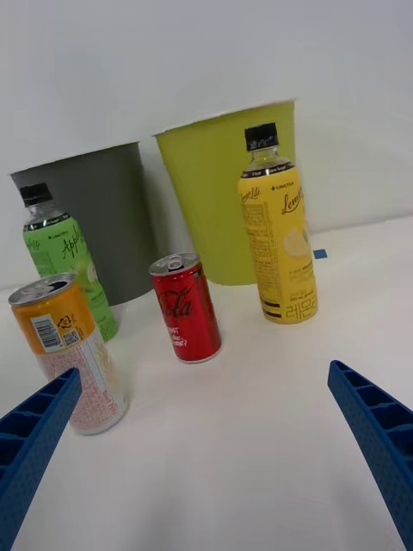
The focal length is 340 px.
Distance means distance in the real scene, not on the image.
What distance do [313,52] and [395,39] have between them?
0.115 metres

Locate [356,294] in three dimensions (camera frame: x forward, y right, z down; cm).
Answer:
(40.1, 18.0, 2.1)

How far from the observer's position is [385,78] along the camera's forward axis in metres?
0.512

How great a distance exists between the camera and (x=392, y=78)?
0.511 meters

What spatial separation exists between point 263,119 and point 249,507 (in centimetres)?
38.1

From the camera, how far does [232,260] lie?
0.481 m

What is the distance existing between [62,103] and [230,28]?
29.9 centimetres

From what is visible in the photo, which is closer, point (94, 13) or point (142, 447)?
point (142, 447)

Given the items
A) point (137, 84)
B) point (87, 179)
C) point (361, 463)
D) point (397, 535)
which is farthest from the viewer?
point (137, 84)

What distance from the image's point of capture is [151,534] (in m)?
0.204

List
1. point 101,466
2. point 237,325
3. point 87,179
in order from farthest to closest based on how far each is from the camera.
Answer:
1. point 87,179
2. point 237,325
3. point 101,466

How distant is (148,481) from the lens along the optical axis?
23.6 centimetres

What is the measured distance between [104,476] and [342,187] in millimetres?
557

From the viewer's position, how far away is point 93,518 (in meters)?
0.221

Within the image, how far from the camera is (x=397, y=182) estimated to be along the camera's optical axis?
57.7 centimetres

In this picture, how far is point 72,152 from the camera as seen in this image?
603 mm

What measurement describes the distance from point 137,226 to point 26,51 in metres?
0.337

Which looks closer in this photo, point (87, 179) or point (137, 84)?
point (87, 179)

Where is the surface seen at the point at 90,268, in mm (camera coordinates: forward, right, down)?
(424, -144, -10)

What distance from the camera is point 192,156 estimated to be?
424 millimetres

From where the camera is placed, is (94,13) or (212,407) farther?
(94,13)

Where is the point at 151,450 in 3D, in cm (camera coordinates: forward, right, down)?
(26.1, -4.2, 13.6)

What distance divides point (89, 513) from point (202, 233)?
349 mm
